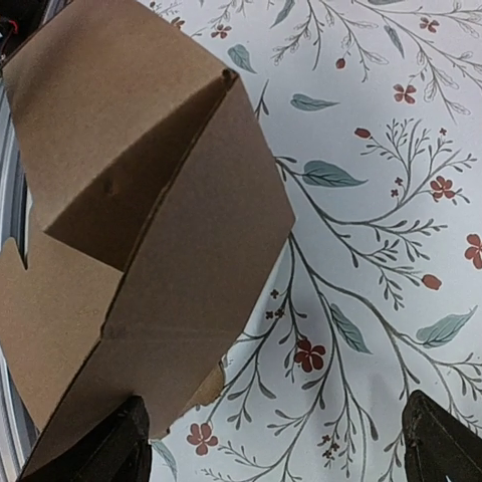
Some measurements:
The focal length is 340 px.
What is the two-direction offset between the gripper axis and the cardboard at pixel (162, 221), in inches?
left: 1.0 inches and up: 2.4 inches
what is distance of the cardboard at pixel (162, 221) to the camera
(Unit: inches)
about 2.8 inches
